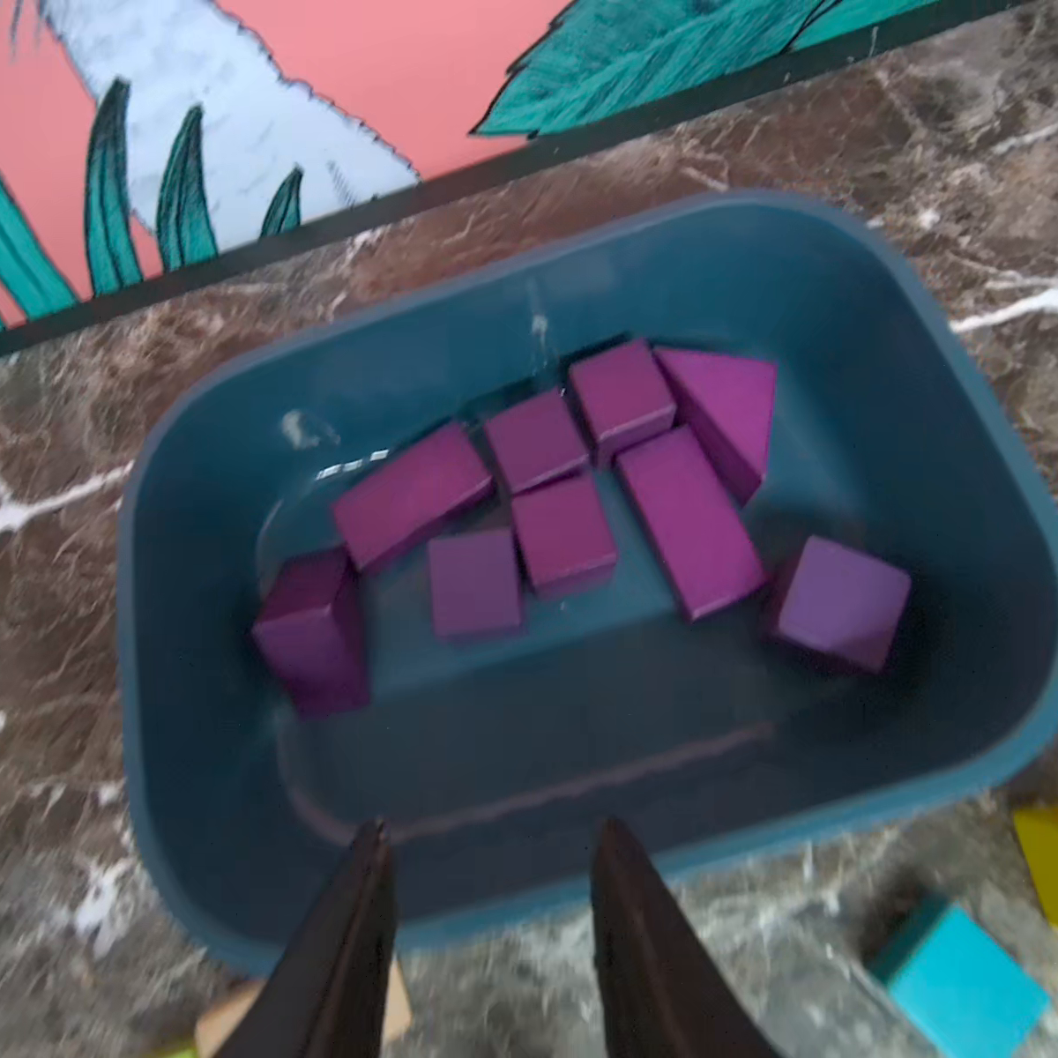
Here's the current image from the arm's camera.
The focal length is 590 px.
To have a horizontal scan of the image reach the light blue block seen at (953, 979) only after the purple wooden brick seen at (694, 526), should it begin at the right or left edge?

Left

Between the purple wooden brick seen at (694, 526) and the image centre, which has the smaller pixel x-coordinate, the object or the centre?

The centre

